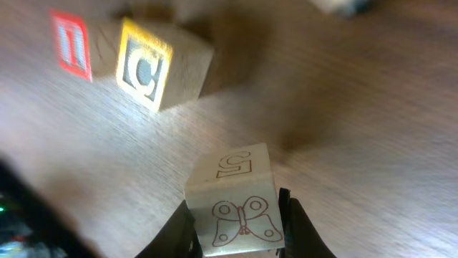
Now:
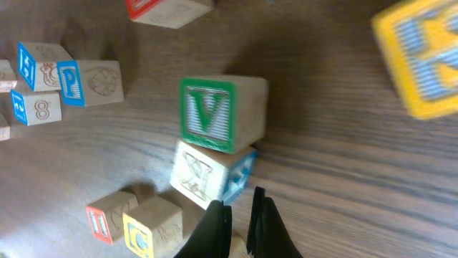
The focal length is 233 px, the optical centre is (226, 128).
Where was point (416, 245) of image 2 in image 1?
out of view
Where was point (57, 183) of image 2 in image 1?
out of view
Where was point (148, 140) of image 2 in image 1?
out of view
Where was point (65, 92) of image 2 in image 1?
out of view
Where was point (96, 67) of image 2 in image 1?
out of view
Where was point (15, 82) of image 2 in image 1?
out of view
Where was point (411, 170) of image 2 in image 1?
out of view
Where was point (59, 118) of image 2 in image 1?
out of view
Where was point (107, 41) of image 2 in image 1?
out of view
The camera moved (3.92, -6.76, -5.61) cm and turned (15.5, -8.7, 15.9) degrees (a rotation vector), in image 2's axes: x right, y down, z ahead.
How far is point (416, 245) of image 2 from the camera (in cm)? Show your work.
In image 1: out of view, so can't triangulate
Depth by eye ≈ 9.7 cm
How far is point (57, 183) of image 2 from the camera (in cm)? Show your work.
In image 1: out of view, so can't triangulate
Depth by eye ≈ 29.6 cm
